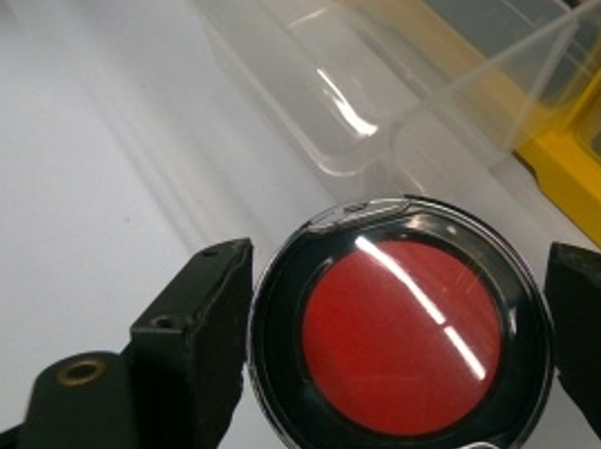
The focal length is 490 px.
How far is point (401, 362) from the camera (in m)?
0.084
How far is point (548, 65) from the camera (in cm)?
14.6
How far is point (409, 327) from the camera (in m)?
0.087
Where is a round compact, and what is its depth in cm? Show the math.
Position in the image: (401, 322)
Opposite edges: (249, 347), (550, 347)
Apparent size = 550 - 249 = 301 px
Physical size ≈ 5.4 cm
Distance from the camera = focal length · physical size / apparent size = 490 · 5.4 / 301 = 8.8 cm
